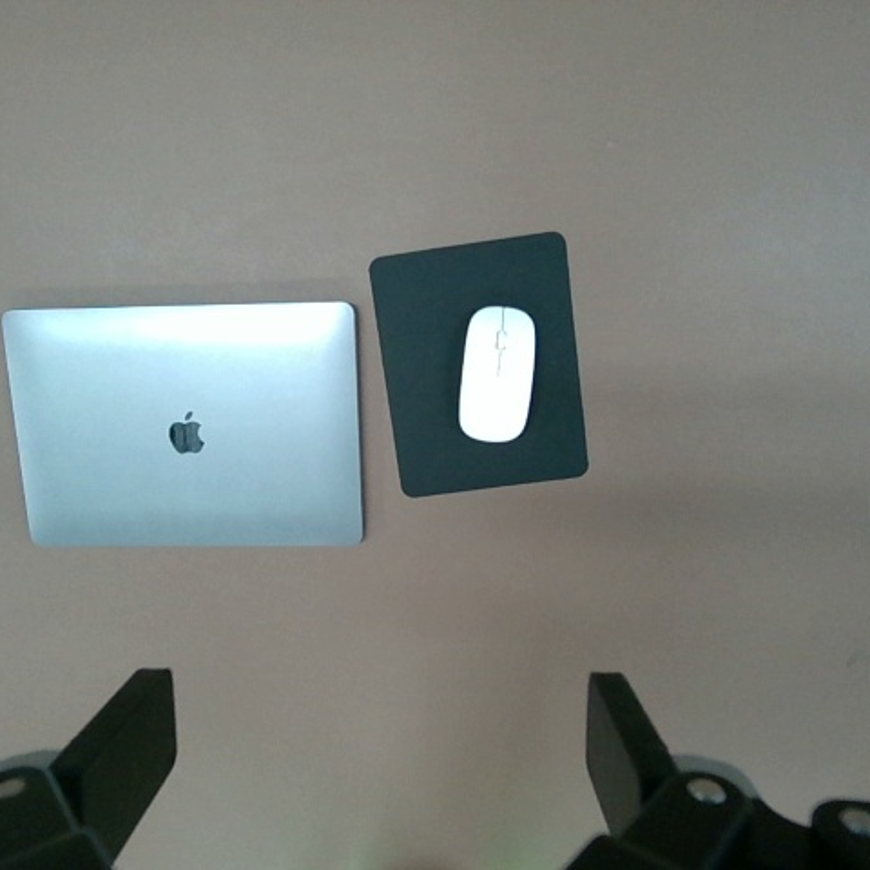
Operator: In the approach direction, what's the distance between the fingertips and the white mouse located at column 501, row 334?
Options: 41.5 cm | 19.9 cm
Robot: 41.5 cm
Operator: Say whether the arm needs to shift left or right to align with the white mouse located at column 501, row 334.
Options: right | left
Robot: right
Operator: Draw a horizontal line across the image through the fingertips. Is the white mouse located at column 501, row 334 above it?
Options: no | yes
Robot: yes
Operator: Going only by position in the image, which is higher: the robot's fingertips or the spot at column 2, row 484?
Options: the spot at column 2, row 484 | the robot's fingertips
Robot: the spot at column 2, row 484
